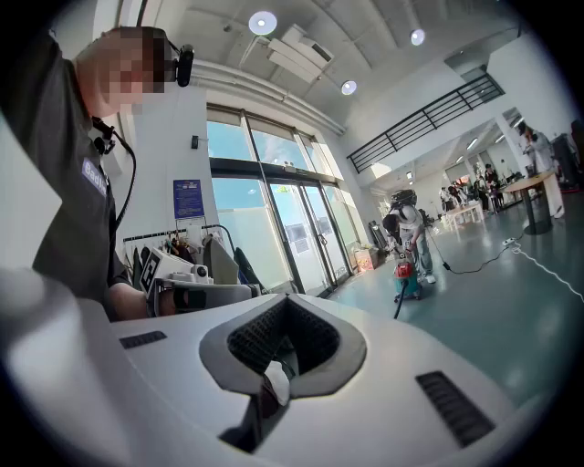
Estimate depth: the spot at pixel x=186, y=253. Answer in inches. 32.1 in from the camera.
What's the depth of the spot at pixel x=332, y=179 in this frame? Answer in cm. Somewhere near 390.4 cm.
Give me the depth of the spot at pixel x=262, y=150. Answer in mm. 2715 mm, roughly.
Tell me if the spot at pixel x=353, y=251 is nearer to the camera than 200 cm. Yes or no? no
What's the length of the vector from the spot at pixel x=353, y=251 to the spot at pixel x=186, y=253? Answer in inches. 136.9 in or so.
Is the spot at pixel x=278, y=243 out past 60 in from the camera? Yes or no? yes
